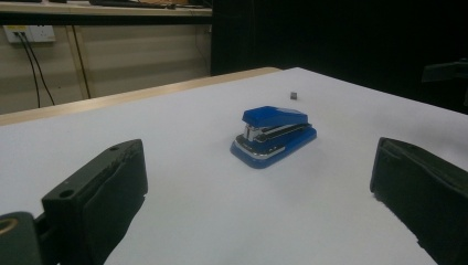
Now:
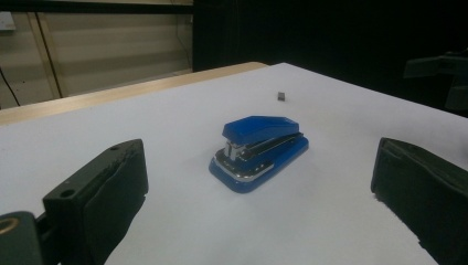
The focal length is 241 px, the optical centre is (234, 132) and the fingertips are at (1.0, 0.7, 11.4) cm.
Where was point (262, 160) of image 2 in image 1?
[275, 143]
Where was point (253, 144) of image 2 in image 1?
[268, 128]
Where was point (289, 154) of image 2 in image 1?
[299, 140]
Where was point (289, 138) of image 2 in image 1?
[299, 127]
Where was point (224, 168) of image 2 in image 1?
[243, 148]
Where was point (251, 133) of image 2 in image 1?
[266, 118]
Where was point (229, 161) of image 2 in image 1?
[247, 143]
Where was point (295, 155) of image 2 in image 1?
[304, 141]
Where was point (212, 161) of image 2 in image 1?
[233, 144]
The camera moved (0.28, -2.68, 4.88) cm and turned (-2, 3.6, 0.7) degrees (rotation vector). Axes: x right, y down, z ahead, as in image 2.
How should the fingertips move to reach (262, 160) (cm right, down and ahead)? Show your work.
Same point in image 1: (275, 143)
Lens distortion: small
With the camera's turn undone = (275, 143) rotated by (2, -3.6, -0.7) degrees = (260, 134)
Shift in y = 134 - 160 = -26 px
Pixels from centre = 134 - 132 = 2 px
Depth = (focal length * move down - pixels from centre * move ahead) / shift = (241 * (-2.68) - 2 * 4.88) / (-26) = (-645.88 - 9.76) / (-26) = -655.64 / (-26) = 25.2 cm
Right of the camera = (x - centre x) * depth / focal length = (262 - 234) * 25.2 / 241 = 2.9 cm
Down from the camera = (y - centre y) * depth / focal length = (160 - 132) * 25.2 / 241 = 2.9 cm
From the fingertips = (right, down, depth) - fingertips = (2.9, 2.9, 25.2) - (1.0, 0.7, 11.4) = (1.9, 2.2, 13.8) cm
Would the fingertips close on that exact spot? no
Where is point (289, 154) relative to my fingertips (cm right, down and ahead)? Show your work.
Same point in image 1: (299, 140)
Lens distortion: small
With the camera's turn undone = (299, 140) rotated by (2, -3.6, -0.7) degrees = (283, 131)
Shift in y = 131 - 154 = -23 px
Pixels from centre = 131 - 132 = -1 px
Depth = (focal length * move down - pixels from centre * move ahead) / shift = (241 * (-2.68) - (-1) * 4.88) / (-23) = (-645.88 - (-4.88)) / (-23) = -641 / (-23) = 27.9 cm
Right of the camera = (x - centre x) * depth / focal length = (289 - 234) * 27.9 / 241 = 6.4 cm
Down from the camera = (y - centre y) * depth / focal length = (154 - 132) * 27.9 / 241 = 2.5 cm
From the fingertips = (right, down, depth) - fingertips = (6.4, 2.5, 27.9) - (1.0, 0.7, 11.4) = (5.4, 1.8, 16.5) cm
Would the fingertips close on that exact spot? no
